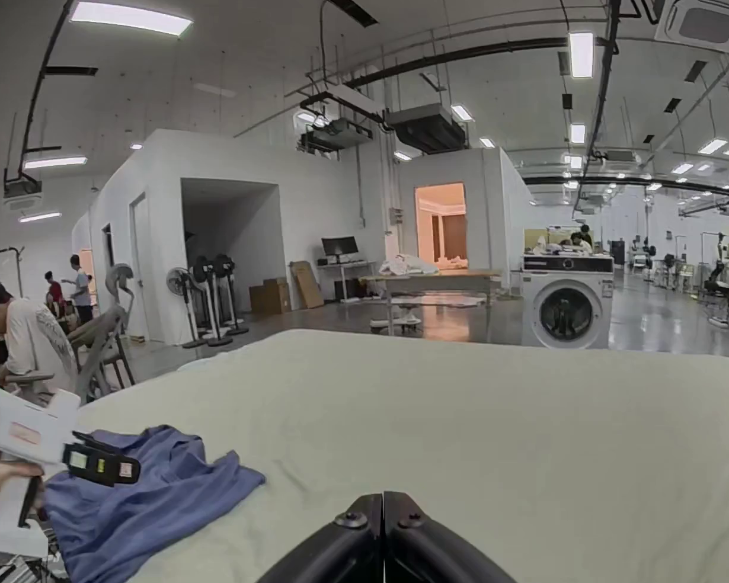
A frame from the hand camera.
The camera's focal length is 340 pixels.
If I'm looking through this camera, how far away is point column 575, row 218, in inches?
294in
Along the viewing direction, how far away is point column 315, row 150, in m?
7.12m
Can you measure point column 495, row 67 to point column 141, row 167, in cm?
745cm
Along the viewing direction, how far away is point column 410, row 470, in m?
0.45m
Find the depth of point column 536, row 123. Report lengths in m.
7.95m
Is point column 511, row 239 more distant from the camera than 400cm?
yes
